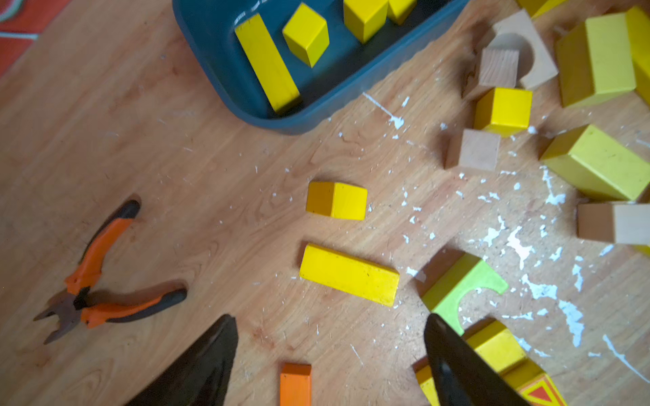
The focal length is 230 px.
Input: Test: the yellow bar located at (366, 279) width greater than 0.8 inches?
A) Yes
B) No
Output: A
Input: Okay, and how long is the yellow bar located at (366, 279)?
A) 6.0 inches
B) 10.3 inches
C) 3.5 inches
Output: C
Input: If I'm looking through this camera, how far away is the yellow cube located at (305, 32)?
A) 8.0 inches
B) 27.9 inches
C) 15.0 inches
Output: A
